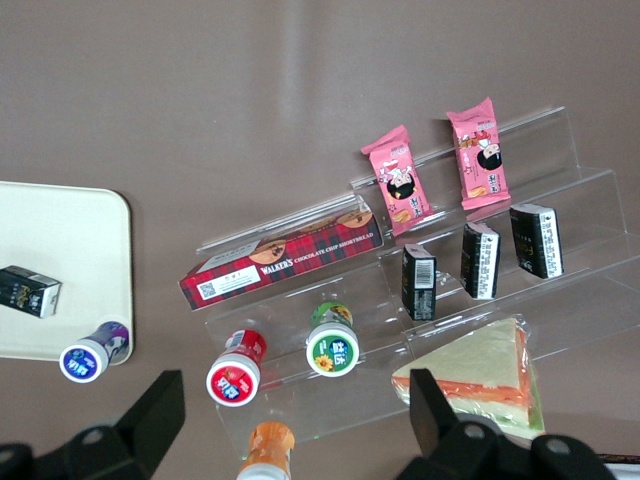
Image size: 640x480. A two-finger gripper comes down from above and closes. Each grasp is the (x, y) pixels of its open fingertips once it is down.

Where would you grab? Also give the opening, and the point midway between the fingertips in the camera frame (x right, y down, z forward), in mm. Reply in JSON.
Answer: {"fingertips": [[366, 177], [416, 162]], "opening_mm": 67, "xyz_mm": [85, -90, 491]}

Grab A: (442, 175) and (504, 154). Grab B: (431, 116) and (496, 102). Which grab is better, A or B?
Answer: A

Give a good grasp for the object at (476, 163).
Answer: [[439, 156], [503, 150]]

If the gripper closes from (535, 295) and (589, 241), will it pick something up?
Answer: No

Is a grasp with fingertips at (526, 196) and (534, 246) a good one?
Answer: No

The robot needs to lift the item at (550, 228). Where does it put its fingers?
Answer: [[505, 266], [561, 212]]

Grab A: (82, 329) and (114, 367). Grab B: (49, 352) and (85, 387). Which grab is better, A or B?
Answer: A

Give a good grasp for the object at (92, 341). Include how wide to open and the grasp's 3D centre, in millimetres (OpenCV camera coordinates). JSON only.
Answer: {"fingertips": [[74, 333], [113, 372]], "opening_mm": 76, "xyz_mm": [-319, 156, 529]}

